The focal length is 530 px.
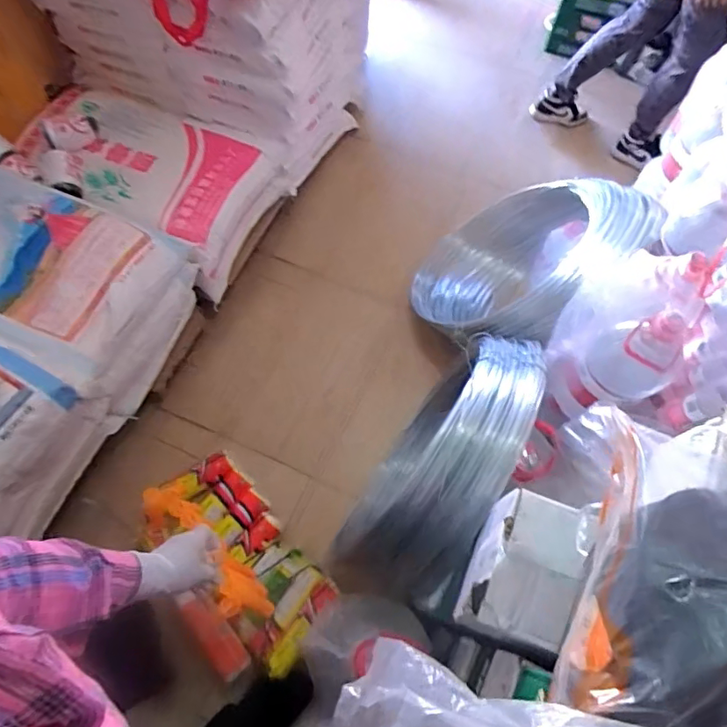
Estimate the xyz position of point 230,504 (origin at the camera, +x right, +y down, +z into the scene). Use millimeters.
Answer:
(-332, 352, 1334)

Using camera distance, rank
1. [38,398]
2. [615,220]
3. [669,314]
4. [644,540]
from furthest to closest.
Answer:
1. [615,220]
2. [38,398]
3. [669,314]
4. [644,540]

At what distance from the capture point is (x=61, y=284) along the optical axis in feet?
3.926

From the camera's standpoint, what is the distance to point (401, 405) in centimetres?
158.5

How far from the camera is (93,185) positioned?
1454 millimetres

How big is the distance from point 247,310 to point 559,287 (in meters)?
0.924

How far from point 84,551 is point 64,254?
917 mm

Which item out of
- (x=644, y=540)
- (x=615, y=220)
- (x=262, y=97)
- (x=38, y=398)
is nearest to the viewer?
(x=644, y=540)

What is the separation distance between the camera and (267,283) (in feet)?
5.551

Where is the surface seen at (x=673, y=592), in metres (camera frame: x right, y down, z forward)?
(0.223, 0.165, 0.385)

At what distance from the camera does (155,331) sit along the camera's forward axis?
136.0cm

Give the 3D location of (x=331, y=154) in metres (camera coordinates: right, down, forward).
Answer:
(-0.113, -0.740, 1.888)

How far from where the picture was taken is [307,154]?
169.2 cm

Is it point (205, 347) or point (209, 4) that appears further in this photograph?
point (205, 347)

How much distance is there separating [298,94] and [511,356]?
0.990 meters

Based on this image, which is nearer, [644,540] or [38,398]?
[644,540]

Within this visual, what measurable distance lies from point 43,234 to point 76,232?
3.16 inches

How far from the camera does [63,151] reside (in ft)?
4.696

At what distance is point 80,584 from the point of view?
1.643 ft

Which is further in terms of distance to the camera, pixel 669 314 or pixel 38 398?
pixel 38 398

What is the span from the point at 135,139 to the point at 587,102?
56.92 inches

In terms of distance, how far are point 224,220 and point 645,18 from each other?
51.42 inches

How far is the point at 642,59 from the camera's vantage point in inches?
73.32
